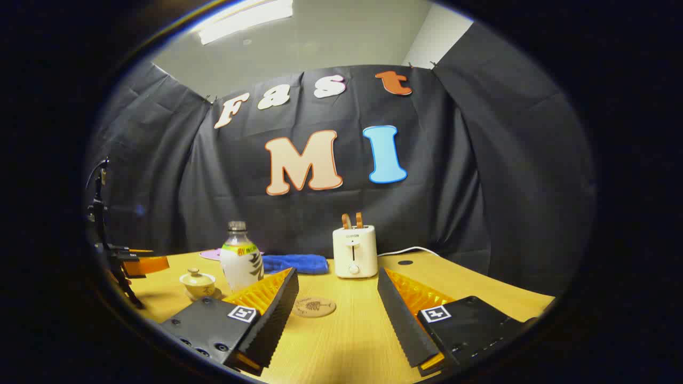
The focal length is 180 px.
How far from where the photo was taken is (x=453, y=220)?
0.596 m

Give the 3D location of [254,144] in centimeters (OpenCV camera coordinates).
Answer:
(-43.7, -29.6, 74.2)

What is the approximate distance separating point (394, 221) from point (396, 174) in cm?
20.4

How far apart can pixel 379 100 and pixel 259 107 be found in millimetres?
669

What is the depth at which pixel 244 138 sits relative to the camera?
75.4cm

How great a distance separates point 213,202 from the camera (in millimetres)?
717

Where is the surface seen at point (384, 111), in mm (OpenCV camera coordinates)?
(191, -438, 673)

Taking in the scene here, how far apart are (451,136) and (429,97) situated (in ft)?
0.828

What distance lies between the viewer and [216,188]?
0.740 meters

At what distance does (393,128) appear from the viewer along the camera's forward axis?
25.99 inches

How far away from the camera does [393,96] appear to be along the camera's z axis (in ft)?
2.212

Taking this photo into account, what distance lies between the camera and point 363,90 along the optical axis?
0.696m

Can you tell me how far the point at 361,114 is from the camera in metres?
0.685

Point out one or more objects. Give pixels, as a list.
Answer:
- tan coaster (314, 308)

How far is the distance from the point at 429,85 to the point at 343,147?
636 millimetres
